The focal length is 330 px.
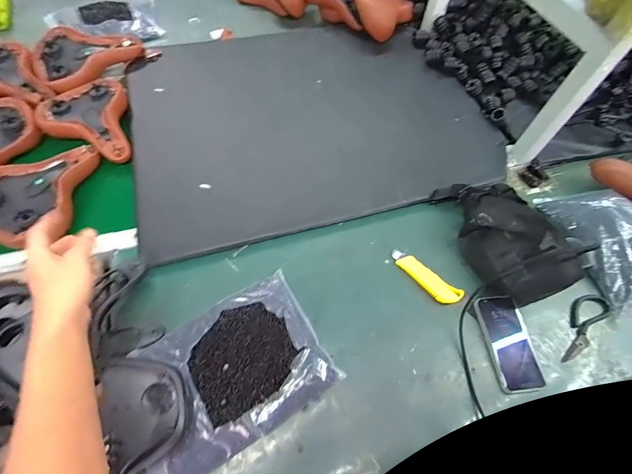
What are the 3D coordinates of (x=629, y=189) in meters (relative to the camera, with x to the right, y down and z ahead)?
(0.747, -0.113, 0.796)

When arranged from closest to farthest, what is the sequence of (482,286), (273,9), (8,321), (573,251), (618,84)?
1. (8,321)
2. (573,251)
3. (482,286)
4. (618,84)
5. (273,9)

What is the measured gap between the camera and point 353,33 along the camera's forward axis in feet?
3.407

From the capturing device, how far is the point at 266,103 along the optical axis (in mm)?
893

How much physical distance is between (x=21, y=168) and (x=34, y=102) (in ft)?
0.763

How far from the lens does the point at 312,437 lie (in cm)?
51.0

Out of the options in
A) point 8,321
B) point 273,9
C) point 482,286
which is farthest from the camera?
point 273,9

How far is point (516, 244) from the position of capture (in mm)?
632

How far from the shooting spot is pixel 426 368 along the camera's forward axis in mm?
584

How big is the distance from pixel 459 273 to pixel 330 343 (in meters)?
0.306

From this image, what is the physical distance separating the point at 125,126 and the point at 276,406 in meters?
0.700

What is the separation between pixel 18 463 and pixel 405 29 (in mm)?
1253

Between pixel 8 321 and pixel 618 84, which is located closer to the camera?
pixel 8 321

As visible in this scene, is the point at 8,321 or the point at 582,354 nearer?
the point at 8,321

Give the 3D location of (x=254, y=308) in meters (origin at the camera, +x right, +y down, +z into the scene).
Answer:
(-0.105, 0.122, 0.571)

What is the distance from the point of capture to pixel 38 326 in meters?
0.346

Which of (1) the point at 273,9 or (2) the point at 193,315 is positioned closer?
(2) the point at 193,315

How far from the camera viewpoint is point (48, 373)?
0.325 metres

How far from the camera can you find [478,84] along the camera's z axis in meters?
0.928

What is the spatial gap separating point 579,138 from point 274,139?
78.7cm

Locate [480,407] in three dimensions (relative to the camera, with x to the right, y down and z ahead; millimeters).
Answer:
(272, 282, 552)

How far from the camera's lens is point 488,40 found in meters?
0.945

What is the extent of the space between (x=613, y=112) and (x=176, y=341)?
115.3 centimetres
